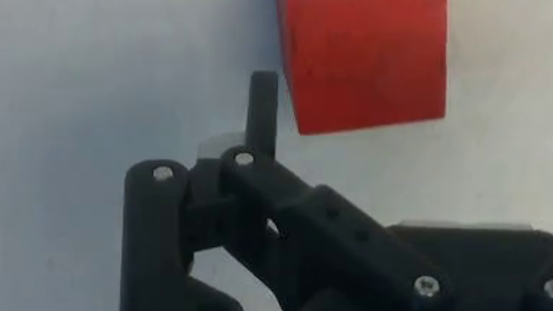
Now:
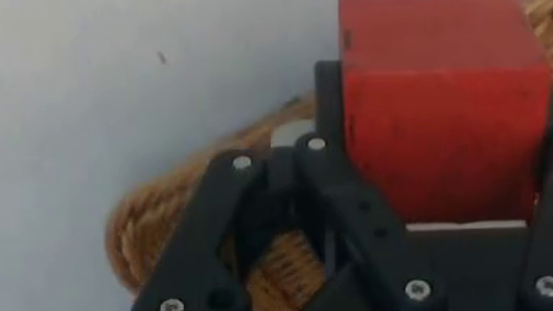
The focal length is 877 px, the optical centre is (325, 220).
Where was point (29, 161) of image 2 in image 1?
out of view
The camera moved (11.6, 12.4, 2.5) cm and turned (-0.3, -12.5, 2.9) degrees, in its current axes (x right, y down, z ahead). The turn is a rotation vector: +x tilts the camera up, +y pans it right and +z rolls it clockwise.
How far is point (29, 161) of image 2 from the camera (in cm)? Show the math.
Match in image 1: out of view, so can't triangulate
Estimated depth ≈ 40.8 cm
